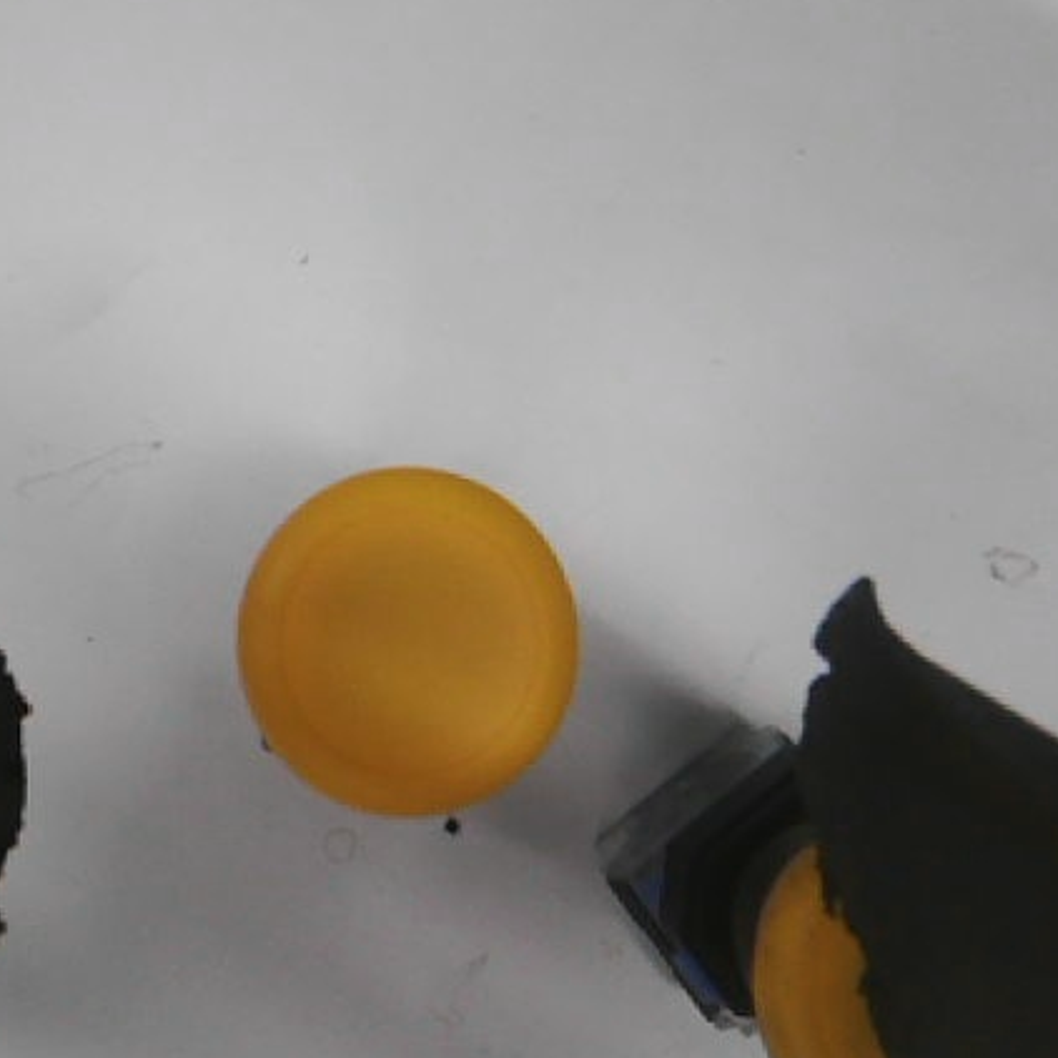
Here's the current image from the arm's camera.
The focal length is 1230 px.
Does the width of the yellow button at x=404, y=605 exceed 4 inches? no
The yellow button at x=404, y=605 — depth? 0.137 meters
